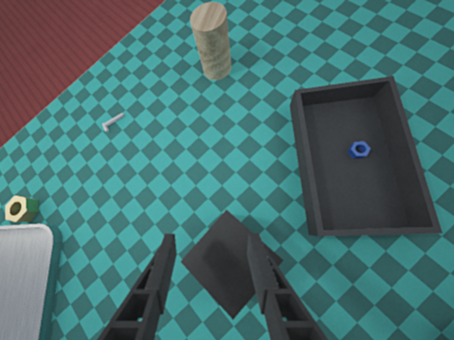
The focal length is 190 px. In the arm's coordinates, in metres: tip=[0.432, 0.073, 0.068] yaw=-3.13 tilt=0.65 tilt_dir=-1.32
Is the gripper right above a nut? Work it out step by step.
Nut: at (363, 150)
Spot straight below the gripper: (217, 241)
Error right in the picture: about 0.153 m
Error up in the picture: about 0.093 m
Picture right, in the arm's axes = (cos(yaw), sin(yaw)) = (cos(-3.13), sin(-3.13)) = (-1.000, -0.012)
Picture up, in the arm's axes = (-sin(yaw), cos(yaw)) = (0.012, -1.000)
Move = error right * picture right + error up * picture up = 0.153 * (-1.000, -0.012) + 0.093 * (0.012, -1.000) = (-0.152, -0.095) m
Target = tip + move = (0.432, 0.073) + (-0.152, -0.095) = (0.280, -0.022) m
Distance to move = sqrt((-0.152)^2 + (-0.095)^2) = 0.179 m
Lined up (within 0.02 m)? 0.179 >= 0.02, so no
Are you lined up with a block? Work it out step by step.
Block: at (225, 263)
Spot straight below the gripper: (217, 241)
Error right in the picture: about 0.006 m
Error up in the picture: about -0.017 m
Picture right, in the arm's axes = (cos(yaw), sin(yaw)) = (cos(-3.13), sin(-3.13)) = (-1.000, -0.012)
Picture up, in the arm's axes = (-sin(yaw), cos(yaw)) = (0.012, -1.000)
Move = error right * picture right + error up * picture up = 0.006 * (-1.000, -0.012) + (-0.017) * (0.012, -1.000) = (-0.006, 0.017) m
Target = tip + move = (0.432, 0.073) + (-0.006, 0.017) = (0.426, 0.090) m
Distance to move = sqrt((-0.006)^2 + 0.017^2) = 0.018 m
Lined up (within 0.02 m)? 0.018 < 0.02, so yes
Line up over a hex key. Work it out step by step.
Hex key: at (112, 121)
Spot straight below the gripper: (217, 241)
Error right in the picture: about -0.163 m
Error up in the picture: about 0.163 m
Picture right, in the arm's axes = (cos(yaw), sin(yaw)) = (cos(-3.13), sin(-3.13)) = (-1.000, -0.012)
Picture up, in the arm's axes = (-sin(yaw), cos(yaw)) = (0.012, -1.000)
Move = error right * picture right + error up * picture up = -0.163 * (-1.000, -0.012) + 0.163 * (0.012, -1.000) = (0.165, -0.161) m
Target = tip + move = (0.432, 0.073) + (0.165, -0.161) = (0.597, -0.088) m
Distance to move = sqrt(0.165^2 + (-0.161)^2) = 0.231 m
Lined up to begin with (within 0.02 m)? 0.231 >= 0.02, so no
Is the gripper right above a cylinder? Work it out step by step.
Cylinder: at (212, 39)
Spot straight below the gripper: (217, 241)
Error right in the picture: about -0.004 m
Error up in the picture: about 0.215 m
Picture right, in the arm's axes = (cos(yaw), sin(yaw)) = (cos(-3.13), sin(-3.13)) = (-1.000, -0.012)
Picture up, in the arm's axes = (-sin(yaw), cos(yaw)) = (0.012, -1.000)
Move = error right * picture right + error up * picture up = -0.004 * (-1.000, -0.012) + 0.215 * (0.012, -1.000) = (0.007, -0.215) m
Target = tip + move = (0.432, 0.073) + (0.007, -0.215) = (0.439, -0.142) m
Distance to move = sqrt(0.007^2 + (-0.215)^2) = 0.215 m
Lined up (within 0.02 m)? 0.215 >= 0.02, so no
